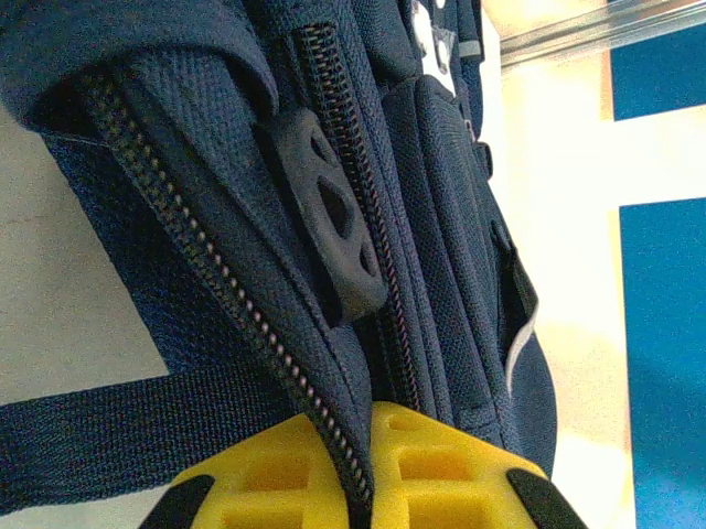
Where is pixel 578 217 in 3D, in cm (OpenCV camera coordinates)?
(30.0, -6.2, 57.6)

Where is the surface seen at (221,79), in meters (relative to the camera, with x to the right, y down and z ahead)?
(-0.018, -0.026, 0.060)

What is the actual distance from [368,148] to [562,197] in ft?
1.891

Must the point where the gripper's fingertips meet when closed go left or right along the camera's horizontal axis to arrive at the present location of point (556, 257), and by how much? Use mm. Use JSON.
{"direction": "right", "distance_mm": 275}

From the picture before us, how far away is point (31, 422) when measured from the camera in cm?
9.3

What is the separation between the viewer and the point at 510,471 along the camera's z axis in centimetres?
6.3

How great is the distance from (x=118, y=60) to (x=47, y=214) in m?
0.094

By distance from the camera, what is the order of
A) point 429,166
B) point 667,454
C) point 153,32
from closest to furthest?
point 153,32 → point 429,166 → point 667,454

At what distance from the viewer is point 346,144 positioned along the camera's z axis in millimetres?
85

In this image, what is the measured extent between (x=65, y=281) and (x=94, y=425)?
0.170 ft

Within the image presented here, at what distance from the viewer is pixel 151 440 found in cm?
9.5

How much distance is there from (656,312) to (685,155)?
192 millimetres

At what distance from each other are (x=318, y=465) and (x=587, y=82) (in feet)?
2.175

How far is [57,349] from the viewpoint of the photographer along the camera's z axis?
0.405 feet

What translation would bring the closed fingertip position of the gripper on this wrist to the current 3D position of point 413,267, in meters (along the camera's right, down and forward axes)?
(0.012, -0.034, 0.007)

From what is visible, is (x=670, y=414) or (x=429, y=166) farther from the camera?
(x=670, y=414)

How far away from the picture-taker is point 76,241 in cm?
12.9

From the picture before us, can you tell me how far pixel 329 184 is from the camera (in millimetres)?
72

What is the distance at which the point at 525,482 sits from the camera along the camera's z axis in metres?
0.060

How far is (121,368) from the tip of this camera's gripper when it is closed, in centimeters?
8.9

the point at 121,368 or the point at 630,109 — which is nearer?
the point at 121,368

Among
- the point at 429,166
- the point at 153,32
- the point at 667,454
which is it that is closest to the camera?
the point at 153,32

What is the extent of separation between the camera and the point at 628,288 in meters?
0.542

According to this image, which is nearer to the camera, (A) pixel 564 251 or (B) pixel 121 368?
(B) pixel 121 368

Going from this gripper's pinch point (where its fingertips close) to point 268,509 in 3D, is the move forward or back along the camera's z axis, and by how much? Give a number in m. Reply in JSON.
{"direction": "back", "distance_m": 0.035}

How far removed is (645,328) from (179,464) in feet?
1.945

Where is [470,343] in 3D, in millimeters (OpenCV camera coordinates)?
(31, 21, 116)
